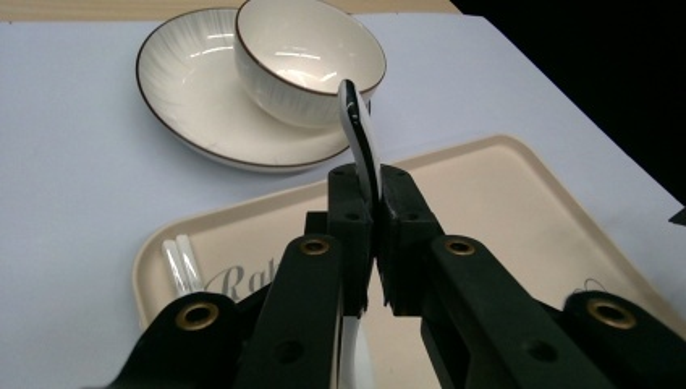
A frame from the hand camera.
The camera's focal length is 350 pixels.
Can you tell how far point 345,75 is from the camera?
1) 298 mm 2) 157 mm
1
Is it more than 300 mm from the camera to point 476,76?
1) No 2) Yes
2
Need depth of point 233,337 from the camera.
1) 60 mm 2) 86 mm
1
